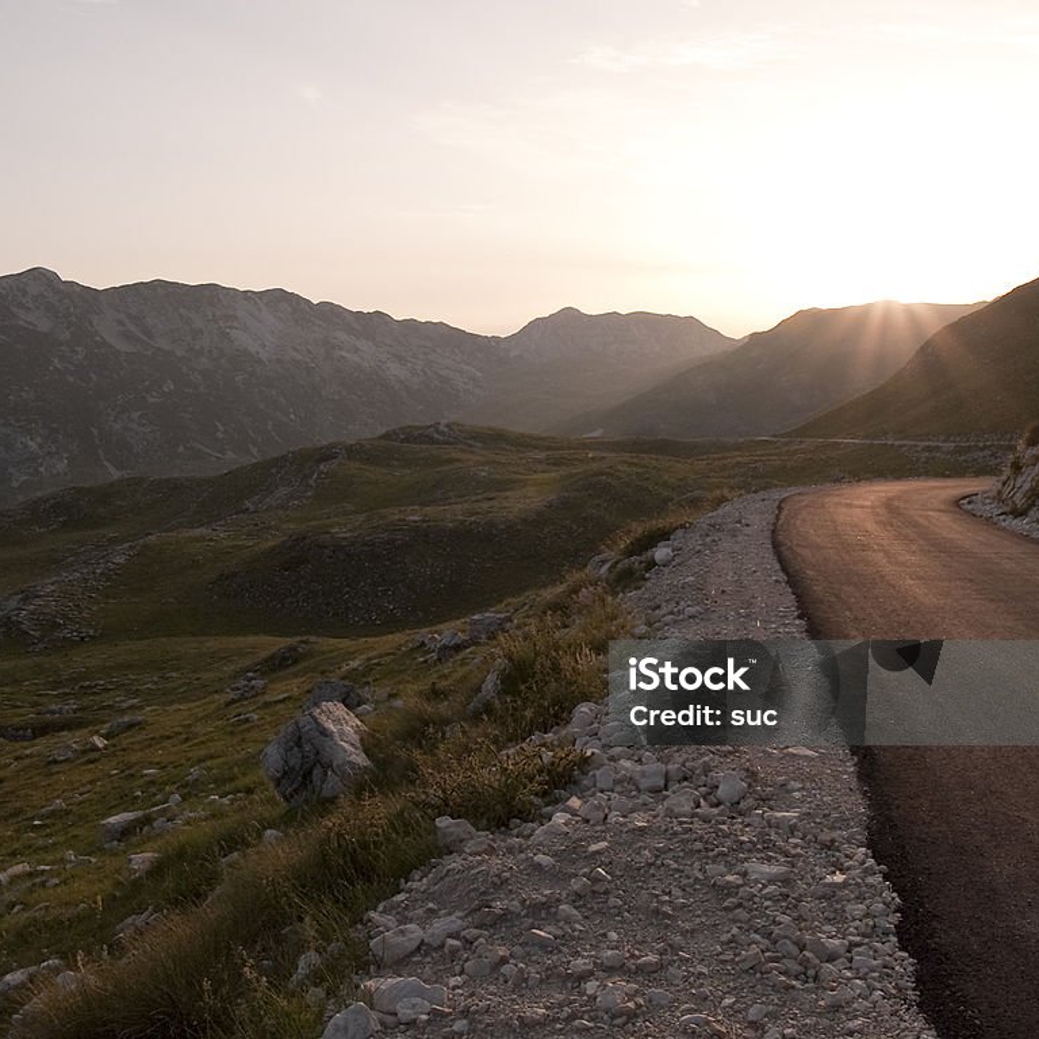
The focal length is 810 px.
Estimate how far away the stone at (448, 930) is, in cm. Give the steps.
Endpoints: (426, 943), (463, 920)
Actual size ≈ 35.0 cm
Apparent size = √((463 − 426)² + (943 − 920)²) = 44 px
Depth = focal length × actual size ÷ apparent size = 810 × 35.0 ÷ 44 = 644.3 cm
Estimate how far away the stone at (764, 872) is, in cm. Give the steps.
Endpoints: (743, 868), (791, 874)
Actual size ≈ 39.5 cm
Apparent size = √((791 − 743)² + (874 − 868)²) = 48 px
Depth = focal length × actual size ÷ apparent size = 810 × 39.5 ÷ 48 = 666.6 cm
